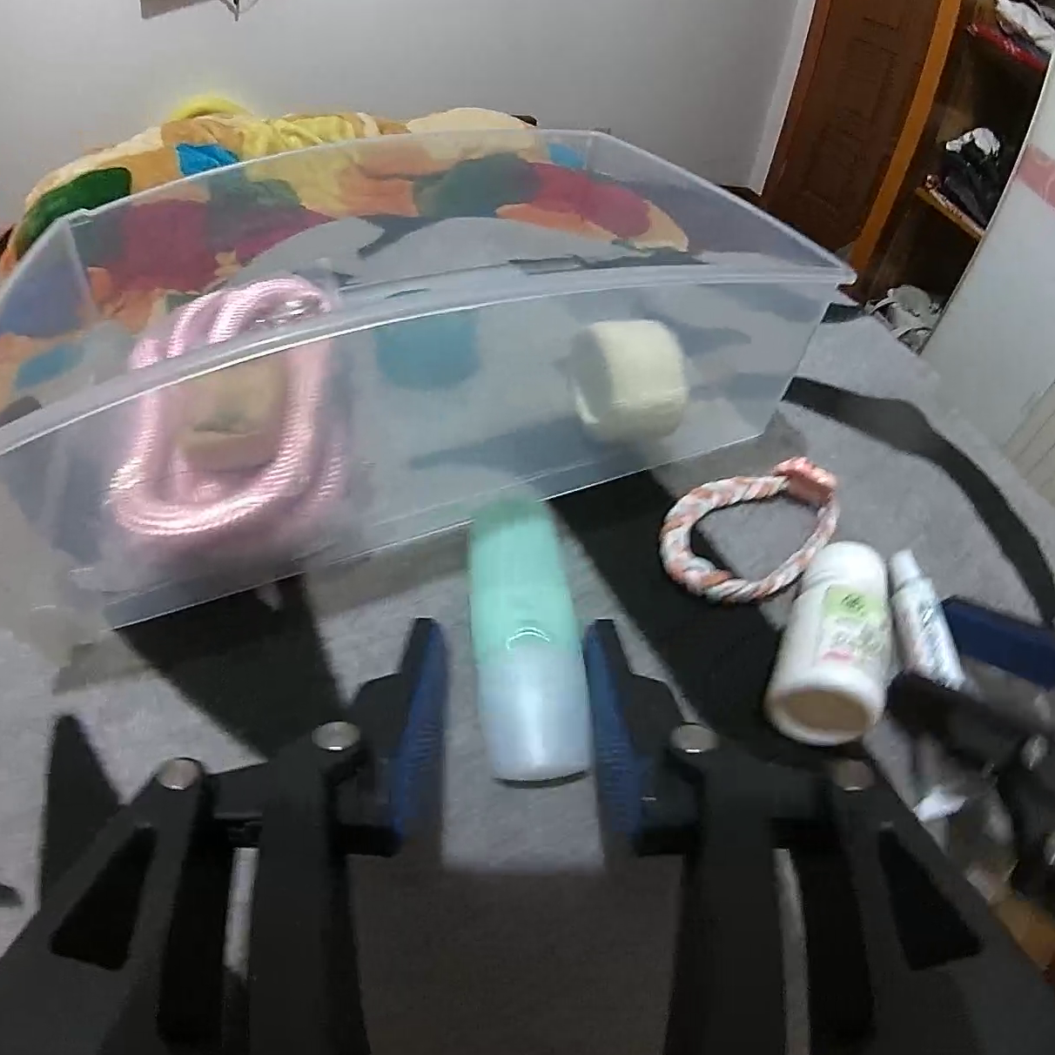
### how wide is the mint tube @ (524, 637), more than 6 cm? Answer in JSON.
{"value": false}

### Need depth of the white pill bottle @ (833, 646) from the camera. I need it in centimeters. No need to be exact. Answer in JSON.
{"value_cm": 10}

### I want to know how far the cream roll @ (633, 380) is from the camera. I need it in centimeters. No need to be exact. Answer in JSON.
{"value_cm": 13}

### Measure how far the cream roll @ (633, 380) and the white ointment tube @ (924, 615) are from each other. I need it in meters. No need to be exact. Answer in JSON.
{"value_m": 0.11}

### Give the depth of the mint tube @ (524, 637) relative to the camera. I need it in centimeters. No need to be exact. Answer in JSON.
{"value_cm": 11}

